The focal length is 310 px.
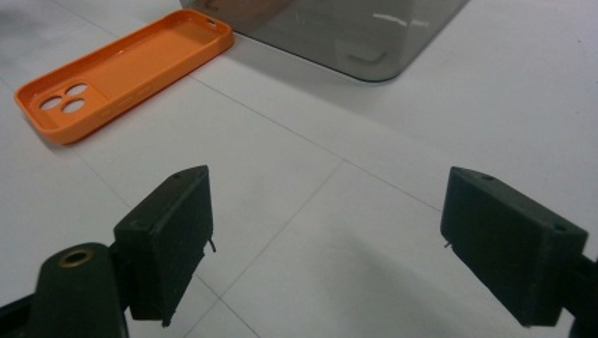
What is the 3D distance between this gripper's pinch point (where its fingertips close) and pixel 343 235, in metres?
0.046

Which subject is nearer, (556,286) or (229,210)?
(556,286)

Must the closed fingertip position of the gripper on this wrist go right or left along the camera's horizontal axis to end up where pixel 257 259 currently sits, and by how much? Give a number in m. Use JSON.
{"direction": "left", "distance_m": 0.028}

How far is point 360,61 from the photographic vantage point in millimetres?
195

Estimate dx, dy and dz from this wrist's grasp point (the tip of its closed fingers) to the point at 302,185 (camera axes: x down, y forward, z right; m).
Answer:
(0.003, 0.054, -0.007)

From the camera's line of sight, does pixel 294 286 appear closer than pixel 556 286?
No

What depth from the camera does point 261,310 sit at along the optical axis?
0.133 meters

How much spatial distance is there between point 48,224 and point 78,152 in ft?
0.167

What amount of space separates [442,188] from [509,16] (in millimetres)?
178

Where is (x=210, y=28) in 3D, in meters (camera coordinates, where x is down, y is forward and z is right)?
(-0.121, 0.265, -0.076)

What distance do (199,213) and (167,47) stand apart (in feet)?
0.723

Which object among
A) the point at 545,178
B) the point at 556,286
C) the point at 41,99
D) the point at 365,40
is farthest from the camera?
the point at 41,99

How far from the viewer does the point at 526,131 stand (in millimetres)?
172

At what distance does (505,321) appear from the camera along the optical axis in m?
0.120

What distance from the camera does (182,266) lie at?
0.076 meters

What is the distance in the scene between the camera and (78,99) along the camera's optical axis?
0.736ft

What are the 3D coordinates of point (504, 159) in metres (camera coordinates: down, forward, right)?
(-0.005, 0.162, 0.110)

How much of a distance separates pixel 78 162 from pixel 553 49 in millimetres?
325

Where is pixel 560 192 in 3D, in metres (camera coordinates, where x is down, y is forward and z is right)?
(0.012, 0.149, 0.128)

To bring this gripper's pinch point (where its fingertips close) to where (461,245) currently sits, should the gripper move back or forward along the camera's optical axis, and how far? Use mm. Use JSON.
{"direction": "back", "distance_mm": 24}

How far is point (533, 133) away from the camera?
171 millimetres

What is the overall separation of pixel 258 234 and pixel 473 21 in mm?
231

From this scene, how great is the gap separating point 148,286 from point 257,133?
0.136 metres

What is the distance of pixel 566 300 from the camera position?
0.063 meters

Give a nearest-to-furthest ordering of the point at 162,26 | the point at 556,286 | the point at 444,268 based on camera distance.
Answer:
the point at 556,286
the point at 444,268
the point at 162,26

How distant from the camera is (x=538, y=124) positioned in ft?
0.570
